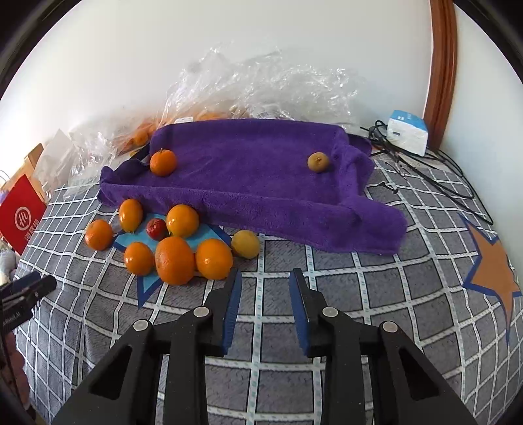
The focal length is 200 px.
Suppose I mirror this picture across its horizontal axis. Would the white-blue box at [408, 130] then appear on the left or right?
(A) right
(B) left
(A) right
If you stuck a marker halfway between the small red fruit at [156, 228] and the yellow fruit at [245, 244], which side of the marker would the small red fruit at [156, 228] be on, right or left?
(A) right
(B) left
(B) left
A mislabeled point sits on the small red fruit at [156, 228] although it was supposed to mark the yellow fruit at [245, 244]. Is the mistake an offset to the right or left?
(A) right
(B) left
(B) left
